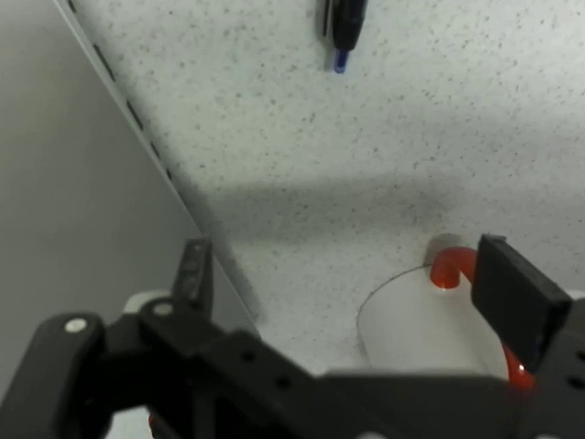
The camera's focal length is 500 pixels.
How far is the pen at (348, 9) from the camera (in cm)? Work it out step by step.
Actual span ≈ 1.5 cm
Opposite edges: (325, 6), (365, 12)
Apparent span = √((365 − 325)² + (12 − 6)²) = 40 px
Depth = focal length × actual span / apparent span = 500 × 1.5 / 40 = 18.8 cm
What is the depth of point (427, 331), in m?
0.255
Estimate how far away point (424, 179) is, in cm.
24.1
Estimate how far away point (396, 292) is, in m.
0.281
